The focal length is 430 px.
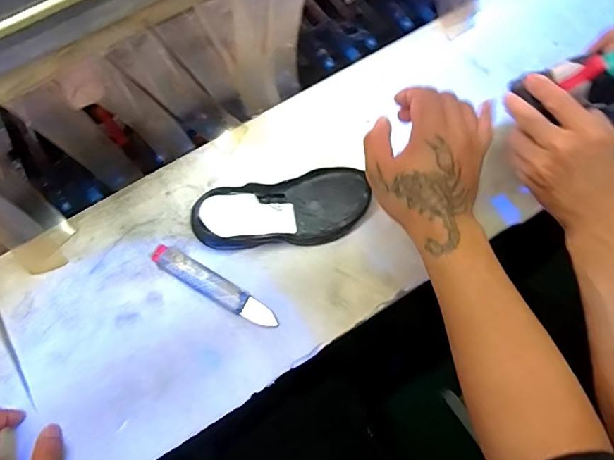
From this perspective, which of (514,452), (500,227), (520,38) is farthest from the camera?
(520,38)

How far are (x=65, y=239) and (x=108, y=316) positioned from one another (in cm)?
11.4

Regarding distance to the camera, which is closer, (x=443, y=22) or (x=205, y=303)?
(x=205, y=303)

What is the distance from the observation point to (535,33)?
600 mm

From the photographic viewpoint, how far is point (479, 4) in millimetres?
616

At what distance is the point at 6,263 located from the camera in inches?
20.54

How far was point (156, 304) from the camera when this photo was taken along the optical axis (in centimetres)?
50.1

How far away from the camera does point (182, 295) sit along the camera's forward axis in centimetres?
50.3

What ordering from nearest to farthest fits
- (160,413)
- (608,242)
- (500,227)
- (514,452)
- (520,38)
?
(514,452)
(608,242)
(160,413)
(500,227)
(520,38)

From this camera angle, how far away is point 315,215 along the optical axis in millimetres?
514

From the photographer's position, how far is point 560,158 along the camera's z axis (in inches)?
15.08

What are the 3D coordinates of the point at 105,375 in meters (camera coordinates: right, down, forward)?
(-0.221, 0.159, 0.478)

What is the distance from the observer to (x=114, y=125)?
57.6cm

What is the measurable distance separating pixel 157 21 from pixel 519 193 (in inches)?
17.13

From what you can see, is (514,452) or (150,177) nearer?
(514,452)

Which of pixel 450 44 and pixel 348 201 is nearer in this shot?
pixel 348 201

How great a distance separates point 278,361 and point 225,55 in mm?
338

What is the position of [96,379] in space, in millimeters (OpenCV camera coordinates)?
(-229, 163, 477)

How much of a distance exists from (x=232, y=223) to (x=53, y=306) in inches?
8.90

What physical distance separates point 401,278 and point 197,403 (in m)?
0.264

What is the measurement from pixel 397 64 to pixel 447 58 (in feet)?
0.232

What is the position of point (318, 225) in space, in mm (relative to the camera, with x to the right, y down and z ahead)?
(14, -6, 511)

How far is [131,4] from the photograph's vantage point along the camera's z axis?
369mm
